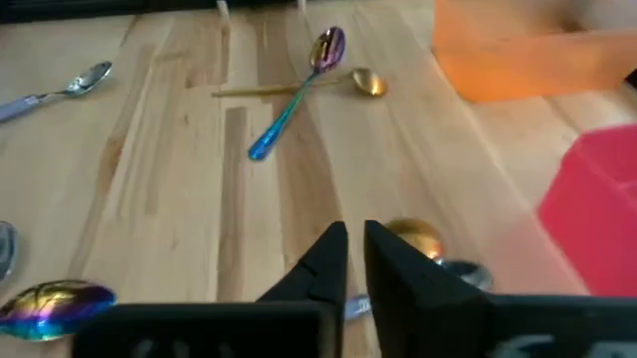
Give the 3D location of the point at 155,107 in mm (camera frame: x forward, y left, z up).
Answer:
(316, 165, 71)

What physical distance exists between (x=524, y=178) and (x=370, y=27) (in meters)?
0.26

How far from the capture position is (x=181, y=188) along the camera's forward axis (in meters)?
0.26

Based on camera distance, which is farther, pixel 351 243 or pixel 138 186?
pixel 138 186

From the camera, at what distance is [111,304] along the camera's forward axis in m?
0.20

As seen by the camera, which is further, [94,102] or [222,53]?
[222,53]

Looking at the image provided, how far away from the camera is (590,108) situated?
308mm

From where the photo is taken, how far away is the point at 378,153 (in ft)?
0.91

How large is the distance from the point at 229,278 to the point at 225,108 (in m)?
0.17

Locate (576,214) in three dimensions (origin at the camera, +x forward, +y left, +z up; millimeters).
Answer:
(192, -151, -21)

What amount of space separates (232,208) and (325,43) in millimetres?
201

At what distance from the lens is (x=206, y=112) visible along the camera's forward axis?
312 millimetres

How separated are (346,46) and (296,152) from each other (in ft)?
0.58

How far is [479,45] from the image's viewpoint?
276 mm

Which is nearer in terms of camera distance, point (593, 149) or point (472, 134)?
point (593, 149)

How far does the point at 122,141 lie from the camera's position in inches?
11.36

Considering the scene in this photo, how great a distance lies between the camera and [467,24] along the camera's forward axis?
11.37 inches
